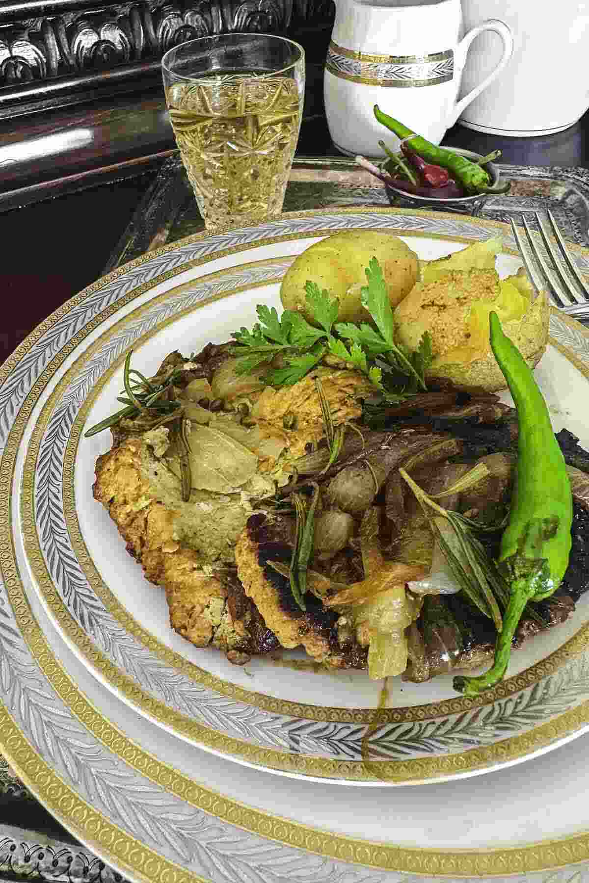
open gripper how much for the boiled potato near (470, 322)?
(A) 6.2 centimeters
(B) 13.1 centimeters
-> (A)
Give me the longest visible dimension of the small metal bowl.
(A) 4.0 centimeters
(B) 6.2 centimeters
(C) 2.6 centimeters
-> (B)
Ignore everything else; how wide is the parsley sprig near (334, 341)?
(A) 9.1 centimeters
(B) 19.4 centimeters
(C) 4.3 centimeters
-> (C)
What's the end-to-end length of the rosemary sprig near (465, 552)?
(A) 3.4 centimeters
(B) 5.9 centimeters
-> (B)
